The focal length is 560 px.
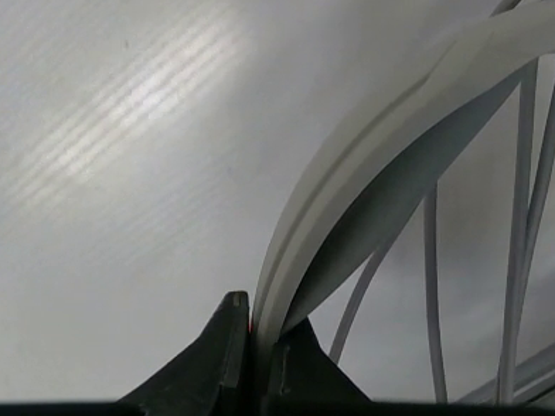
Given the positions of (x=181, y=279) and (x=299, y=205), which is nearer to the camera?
(x=299, y=205)

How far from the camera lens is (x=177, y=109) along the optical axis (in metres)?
0.259

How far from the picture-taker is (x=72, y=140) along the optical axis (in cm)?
26.2

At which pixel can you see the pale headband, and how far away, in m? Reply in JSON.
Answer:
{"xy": [404, 146], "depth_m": 0.107}

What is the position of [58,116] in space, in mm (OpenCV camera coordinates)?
(-100, -41, 258)

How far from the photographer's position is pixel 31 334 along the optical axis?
29.2cm

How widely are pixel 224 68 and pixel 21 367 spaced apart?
19.3 centimetres

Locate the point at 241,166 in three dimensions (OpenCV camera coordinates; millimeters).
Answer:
(-17, -19, 268)

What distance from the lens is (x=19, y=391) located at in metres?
0.303

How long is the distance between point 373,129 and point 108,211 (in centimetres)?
19.2

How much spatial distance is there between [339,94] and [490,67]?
0.155 m

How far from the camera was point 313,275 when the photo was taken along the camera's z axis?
0.372 ft

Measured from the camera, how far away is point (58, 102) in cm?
25.6

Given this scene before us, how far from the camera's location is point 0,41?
0.248 metres

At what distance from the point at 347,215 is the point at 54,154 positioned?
0.636ft

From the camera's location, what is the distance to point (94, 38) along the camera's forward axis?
249mm

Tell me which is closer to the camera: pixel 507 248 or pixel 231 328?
pixel 231 328

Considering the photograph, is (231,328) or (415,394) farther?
(415,394)
